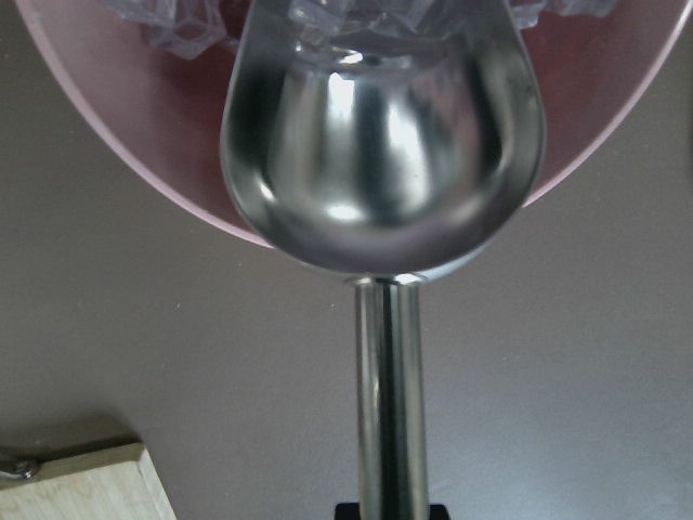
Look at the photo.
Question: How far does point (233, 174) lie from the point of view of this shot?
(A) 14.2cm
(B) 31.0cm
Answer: (A) 14.2cm

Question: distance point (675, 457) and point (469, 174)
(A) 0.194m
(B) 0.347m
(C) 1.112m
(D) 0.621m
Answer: (B) 0.347m

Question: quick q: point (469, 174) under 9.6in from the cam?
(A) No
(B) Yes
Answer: (B) Yes

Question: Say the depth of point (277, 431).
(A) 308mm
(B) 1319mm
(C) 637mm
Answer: (A) 308mm

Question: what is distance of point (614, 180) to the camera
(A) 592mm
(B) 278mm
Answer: (B) 278mm

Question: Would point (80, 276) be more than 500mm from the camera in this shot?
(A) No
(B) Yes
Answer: (A) No

